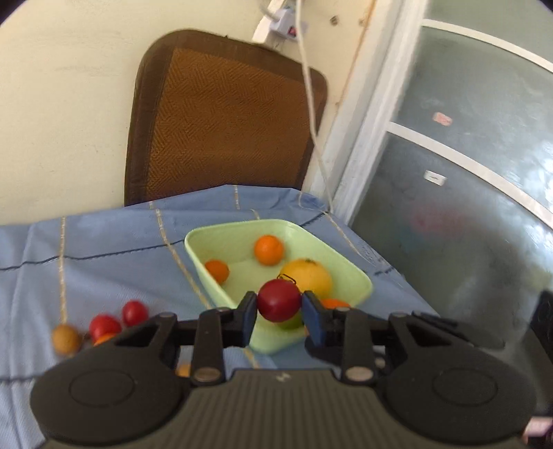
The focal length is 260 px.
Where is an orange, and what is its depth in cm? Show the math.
Location: (269, 248)
Edge pixels: (254, 250), (284, 250)
Size in pixels = 284 - 254 = 30 px
Actual size ≈ 4.0 cm
Depth = focal length · actual size / size in pixels = 260 · 4.0 / 30 = 34.7 cm
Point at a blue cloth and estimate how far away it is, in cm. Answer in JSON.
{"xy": [118, 259], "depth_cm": 27.4}
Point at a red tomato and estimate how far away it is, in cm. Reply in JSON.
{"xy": [135, 312], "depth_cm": 19.5}
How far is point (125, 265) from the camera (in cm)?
27.1
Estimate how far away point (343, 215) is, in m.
0.586
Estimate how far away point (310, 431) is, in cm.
4.1
